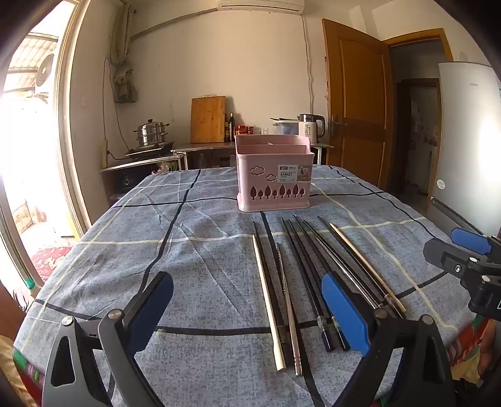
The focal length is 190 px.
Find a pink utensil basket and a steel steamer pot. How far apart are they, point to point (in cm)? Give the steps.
Pink utensil basket: at (274, 175), depth: about 34.8 cm
Steel steamer pot: at (151, 133), depth: about 127.5 cm
Offset in the image plane: about 100.7 cm
Depth offset = 127.5 - 34.8 = 92.7 cm
Total distance = sqrt(offset in the image plane^2 + depth offset^2) = sqrt(100.7^2 + 92.7^2) = 136.9 cm
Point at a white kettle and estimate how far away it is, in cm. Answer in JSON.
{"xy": [310, 125], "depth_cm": 124.3}
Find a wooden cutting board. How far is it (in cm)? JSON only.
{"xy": [207, 119], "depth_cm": 152.1}
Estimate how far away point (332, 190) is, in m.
0.467
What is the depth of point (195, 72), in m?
1.345
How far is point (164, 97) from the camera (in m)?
1.418
